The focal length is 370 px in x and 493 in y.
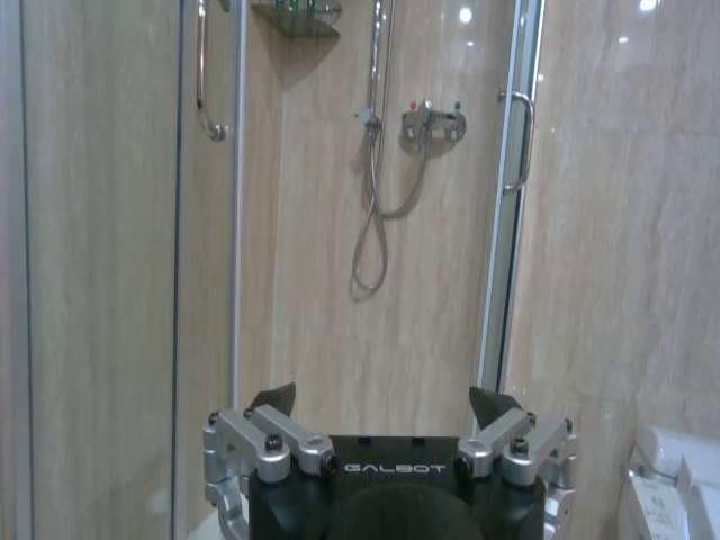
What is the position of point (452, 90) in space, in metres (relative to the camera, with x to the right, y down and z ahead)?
(0.274, -0.427, 1.165)

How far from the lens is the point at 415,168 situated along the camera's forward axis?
1203mm

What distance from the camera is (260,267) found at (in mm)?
1289

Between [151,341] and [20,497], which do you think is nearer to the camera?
[20,497]

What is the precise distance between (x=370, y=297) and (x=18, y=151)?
2.947ft

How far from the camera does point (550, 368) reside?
1.096m

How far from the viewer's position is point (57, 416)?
2.205ft

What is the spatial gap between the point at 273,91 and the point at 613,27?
104.9 centimetres

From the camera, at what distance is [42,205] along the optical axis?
2.067 feet

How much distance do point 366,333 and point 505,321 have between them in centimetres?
54.6

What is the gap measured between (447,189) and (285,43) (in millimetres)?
704

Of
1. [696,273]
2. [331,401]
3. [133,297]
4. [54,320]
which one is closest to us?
[54,320]

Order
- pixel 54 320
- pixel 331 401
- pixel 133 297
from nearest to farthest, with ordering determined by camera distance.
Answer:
pixel 54 320
pixel 133 297
pixel 331 401

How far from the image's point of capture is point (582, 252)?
1.065 meters

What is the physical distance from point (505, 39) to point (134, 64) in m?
0.970

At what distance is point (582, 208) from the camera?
106.2 centimetres

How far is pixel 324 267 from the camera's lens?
129.2cm

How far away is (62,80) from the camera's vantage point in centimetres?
63.1

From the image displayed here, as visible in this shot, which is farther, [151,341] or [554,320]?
[554,320]

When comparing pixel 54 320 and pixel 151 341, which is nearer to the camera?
pixel 54 320

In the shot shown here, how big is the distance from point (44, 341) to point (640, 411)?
141.0 cm

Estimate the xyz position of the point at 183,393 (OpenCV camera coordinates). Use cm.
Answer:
(-47.9, 24.2, 95.6)

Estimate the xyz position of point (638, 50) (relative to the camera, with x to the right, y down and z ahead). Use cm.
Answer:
(74.3, -45.0, 100.3)
